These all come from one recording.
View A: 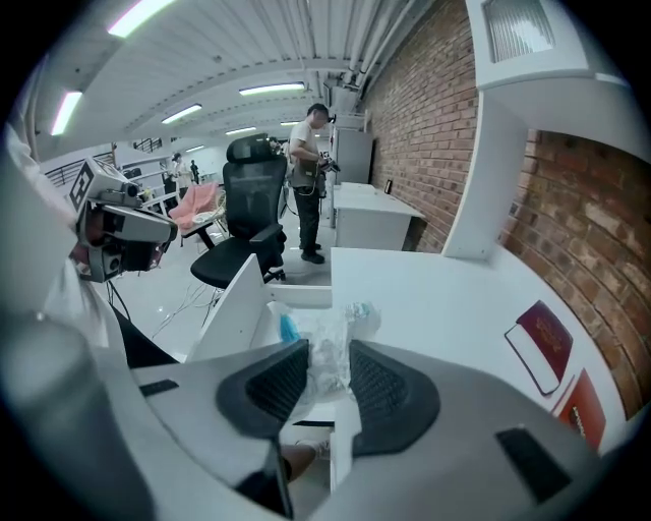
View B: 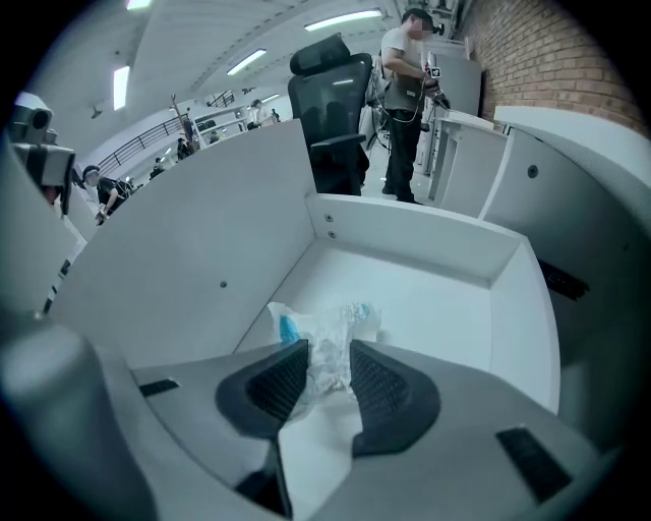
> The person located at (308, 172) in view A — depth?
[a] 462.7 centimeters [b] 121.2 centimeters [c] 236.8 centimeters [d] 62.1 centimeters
[b]
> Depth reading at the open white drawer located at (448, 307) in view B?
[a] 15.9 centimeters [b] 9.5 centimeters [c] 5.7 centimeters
[a]
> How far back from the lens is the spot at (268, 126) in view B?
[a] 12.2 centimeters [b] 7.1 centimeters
[a]
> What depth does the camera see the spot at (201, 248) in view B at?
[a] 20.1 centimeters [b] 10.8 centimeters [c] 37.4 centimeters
[b]
